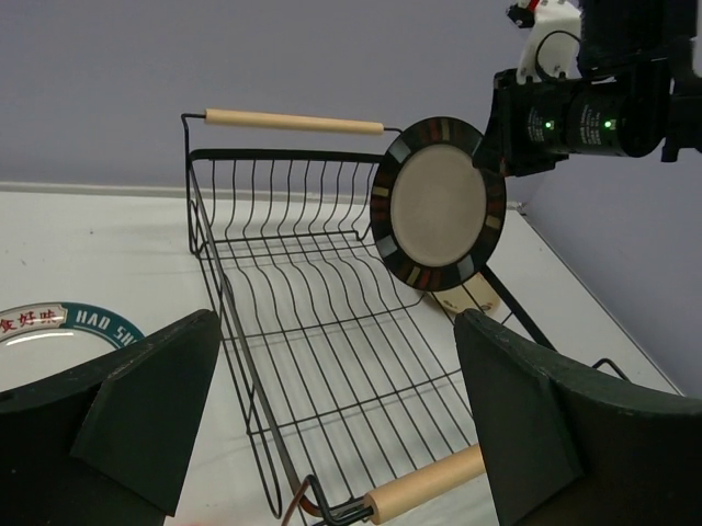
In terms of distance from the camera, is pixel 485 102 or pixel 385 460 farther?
pixel 485 102

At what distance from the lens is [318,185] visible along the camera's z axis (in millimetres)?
773

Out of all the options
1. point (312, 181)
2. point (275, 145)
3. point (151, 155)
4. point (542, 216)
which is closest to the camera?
point (151, 155)

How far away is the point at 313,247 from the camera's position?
687 millimetres

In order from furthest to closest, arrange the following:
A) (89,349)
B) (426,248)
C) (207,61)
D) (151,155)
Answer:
(151,155) → (207,61) → (426,248) → (89,349)

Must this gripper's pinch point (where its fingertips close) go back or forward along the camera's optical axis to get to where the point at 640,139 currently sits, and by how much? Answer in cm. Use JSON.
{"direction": "forward", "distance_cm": 15.9}

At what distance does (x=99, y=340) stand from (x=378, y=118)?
532mm

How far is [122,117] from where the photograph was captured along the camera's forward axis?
1.935ft

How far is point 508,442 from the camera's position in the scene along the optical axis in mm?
103

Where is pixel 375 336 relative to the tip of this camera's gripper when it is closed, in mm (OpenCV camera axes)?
(35, 77, 441)

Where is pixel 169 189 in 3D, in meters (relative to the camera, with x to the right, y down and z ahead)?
(-0.292, -0.127, 0.676)

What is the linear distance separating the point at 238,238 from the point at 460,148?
34.7cm

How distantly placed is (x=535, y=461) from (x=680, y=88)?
320 mm

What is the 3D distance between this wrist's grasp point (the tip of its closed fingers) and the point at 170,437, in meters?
0.063

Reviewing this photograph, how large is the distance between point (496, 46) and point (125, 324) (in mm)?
689

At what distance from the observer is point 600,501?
6.7 centimetres

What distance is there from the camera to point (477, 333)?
12.7cm

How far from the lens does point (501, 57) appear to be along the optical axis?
28.33 inches

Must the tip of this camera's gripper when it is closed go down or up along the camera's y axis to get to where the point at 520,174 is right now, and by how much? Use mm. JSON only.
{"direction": "up", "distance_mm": 107}

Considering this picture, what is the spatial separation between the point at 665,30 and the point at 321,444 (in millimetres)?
460

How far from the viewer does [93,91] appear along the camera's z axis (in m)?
0.554

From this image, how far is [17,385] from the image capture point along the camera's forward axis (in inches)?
16.00

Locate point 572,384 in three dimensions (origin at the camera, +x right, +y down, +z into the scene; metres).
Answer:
(0.041, 0.022, 0.080)

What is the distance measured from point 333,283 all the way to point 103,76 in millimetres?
409

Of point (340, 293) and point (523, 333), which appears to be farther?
point (523, 333)

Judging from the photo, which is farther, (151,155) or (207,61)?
(151,155)

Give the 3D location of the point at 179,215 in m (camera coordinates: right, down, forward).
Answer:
(-0.263, -0.081, 0.644)
